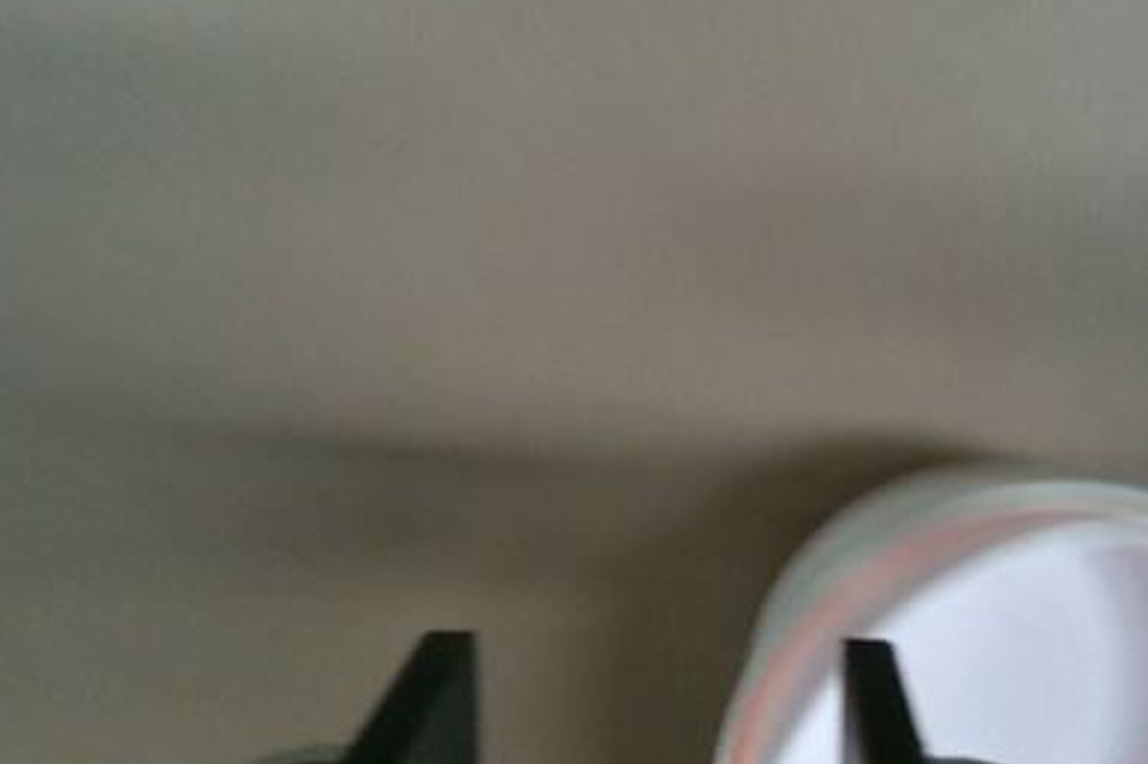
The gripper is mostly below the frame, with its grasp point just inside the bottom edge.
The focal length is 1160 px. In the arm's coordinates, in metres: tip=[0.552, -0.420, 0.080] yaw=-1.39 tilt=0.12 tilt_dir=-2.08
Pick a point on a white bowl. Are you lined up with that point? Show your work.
White bowl: at (1098, 643)
Going straight down, the gripper lands at: (645, 546)
Offset right in the picture ≈ 0.085 m
Offset up in the picture ≈ -0.013 m
Picture right, in the arm's axes = (cos(yaw), sin(yaw)) = (cos(-1.39), sin(-1.39)) = (0.180, -0.984)
Picture up, in the arm's axes = (-sin(yaw), cos(yaw)) = (0.984, 0.180)
Move = offset right * picture right + offset up * picture up = 0.085 * (0.180, -0.984) + (-0.013) * (0.984, 0.180) = (0.003, -0.086) m
New position = tip + move = (0.552, -0.420) + (0.003, -0.086) = (0.555, -0.506) m
Length of the move = sqrt(0.003^2 + (-0.086)^2) = 0.086 m
Lined up (within 0.02 m)? 0.086 >= 0.02, so no
